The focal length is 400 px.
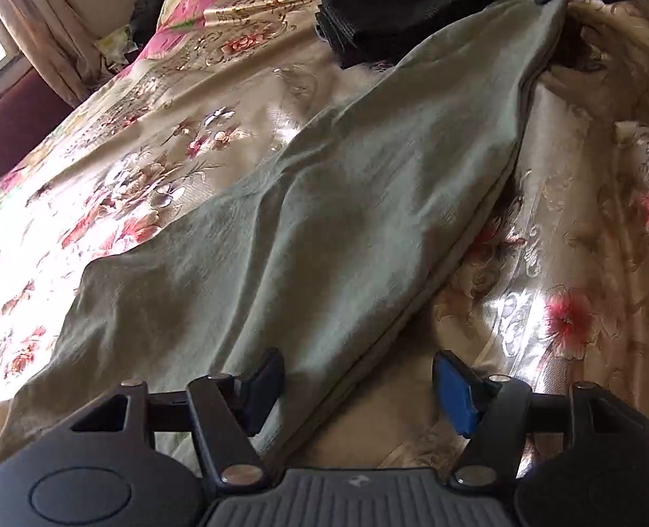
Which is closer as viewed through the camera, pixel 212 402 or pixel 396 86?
pixel 212 402

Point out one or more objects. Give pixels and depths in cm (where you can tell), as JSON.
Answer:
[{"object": "floral satin bedspread", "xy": [131, 119]}, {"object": "folded black garment", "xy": [398, 17], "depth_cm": 38.8}]

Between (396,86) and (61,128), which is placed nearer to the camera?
(396,86)

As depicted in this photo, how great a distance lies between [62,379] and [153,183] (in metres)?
0.256

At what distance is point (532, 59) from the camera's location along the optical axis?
0.231 metres

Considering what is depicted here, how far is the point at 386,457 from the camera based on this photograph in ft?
0.456

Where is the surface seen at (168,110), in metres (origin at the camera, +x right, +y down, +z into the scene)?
(-0.247, -0.238, 0.557)

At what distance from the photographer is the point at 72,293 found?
320mm

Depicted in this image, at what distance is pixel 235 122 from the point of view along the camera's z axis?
1.334 feet

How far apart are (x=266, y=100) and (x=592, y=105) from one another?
12.66 inches

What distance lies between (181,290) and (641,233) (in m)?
0.252

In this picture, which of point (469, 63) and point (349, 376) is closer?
point (349, 376)

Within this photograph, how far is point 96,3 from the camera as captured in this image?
1675 mm

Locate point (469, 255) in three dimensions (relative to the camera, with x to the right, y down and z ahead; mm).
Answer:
(71, -4, 187)

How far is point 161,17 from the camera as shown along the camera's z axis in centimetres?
122.7

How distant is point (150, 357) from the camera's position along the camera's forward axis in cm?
19.6

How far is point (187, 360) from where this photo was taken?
0.184 m
